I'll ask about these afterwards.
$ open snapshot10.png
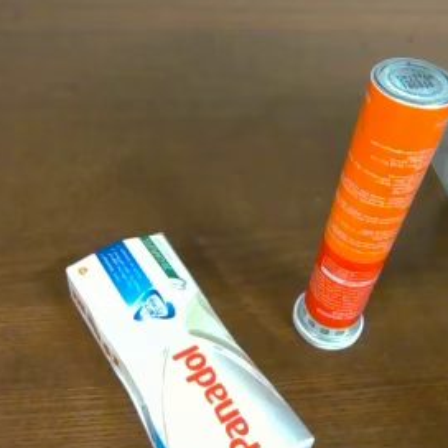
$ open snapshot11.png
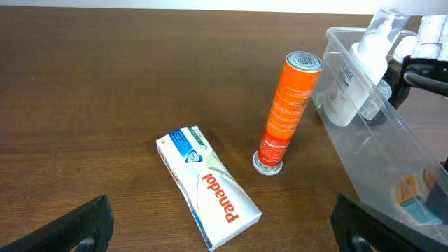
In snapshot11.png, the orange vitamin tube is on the right.
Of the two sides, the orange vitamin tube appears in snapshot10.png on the right.
